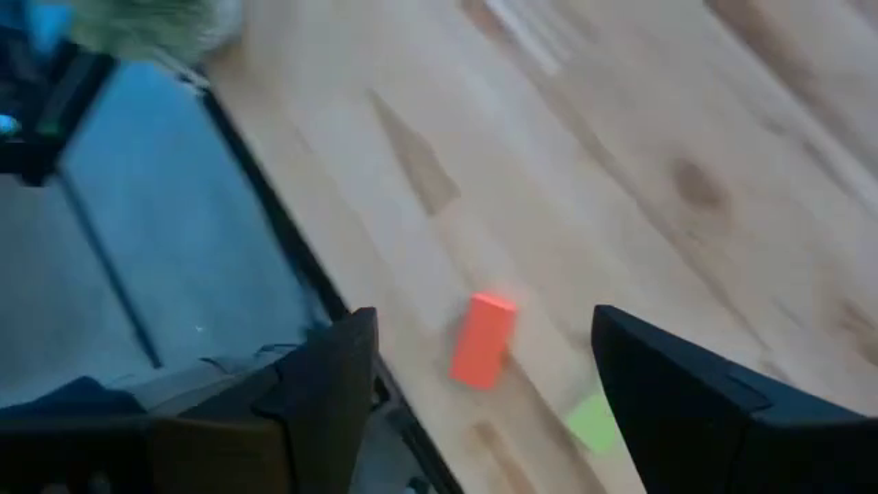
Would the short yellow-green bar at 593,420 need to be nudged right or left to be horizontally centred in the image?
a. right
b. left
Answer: b. left
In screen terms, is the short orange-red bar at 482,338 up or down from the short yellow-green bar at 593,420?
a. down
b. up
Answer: b. up
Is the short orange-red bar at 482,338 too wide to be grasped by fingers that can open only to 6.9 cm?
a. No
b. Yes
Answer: a. No
